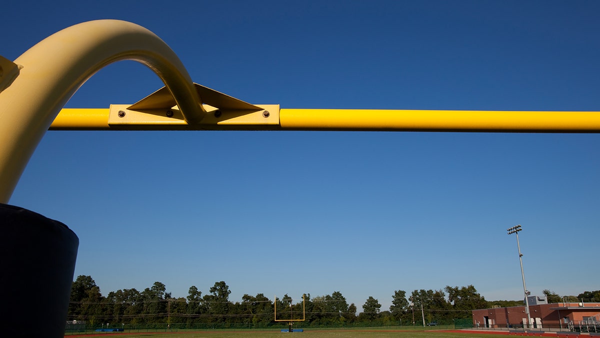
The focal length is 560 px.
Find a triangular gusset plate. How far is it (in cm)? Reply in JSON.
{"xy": [203, 93], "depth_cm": 237.8}
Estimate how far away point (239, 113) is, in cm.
240.5
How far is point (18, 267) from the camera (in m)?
2.137
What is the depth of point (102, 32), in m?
2.209
